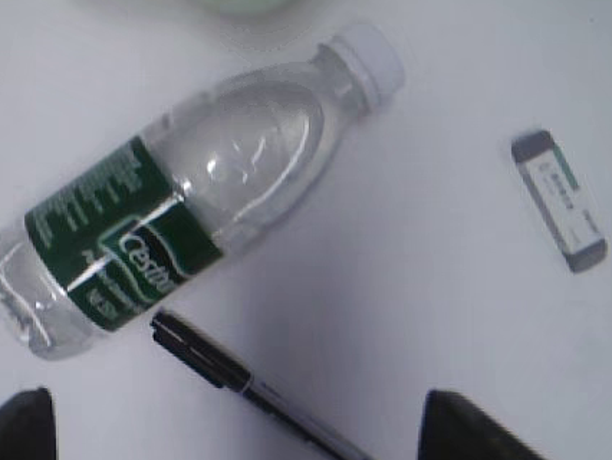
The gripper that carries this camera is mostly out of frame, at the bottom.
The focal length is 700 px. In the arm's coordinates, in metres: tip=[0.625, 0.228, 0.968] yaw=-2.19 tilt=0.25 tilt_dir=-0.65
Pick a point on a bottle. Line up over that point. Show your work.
Bottle: pixel (186, 194)
Where the gripper would land: (223, 274)
Gap right in the image ≈ -0.014 m
Gap up in the image ≈ 0.037 m
Image right, in the arm's axes = (cos(yaw), sin(yaw)) = (cos(-2.19), sin(-2.19)) = (-0.580, -0.814)
Image up, in the arm's axes = (-sin(yaw), cos(yaw)) = (0.814, -0.580)
Move = gap right * image right + gap up * image up = -0.014 * (-0.580, -0.814) + 0.037 * (0.814, -0.580) = (0.038, -0.010) m
New position = tip + move = (0.625, 0.228) + (0.038, -0.010) = (0.663, 0.218) m
Distance to move = sqrt(0.038^2 + (-0.010)^2) = 0.039 m
Lined up to begin with (within 0.02 m)? 0.039 >= 0.02, so no
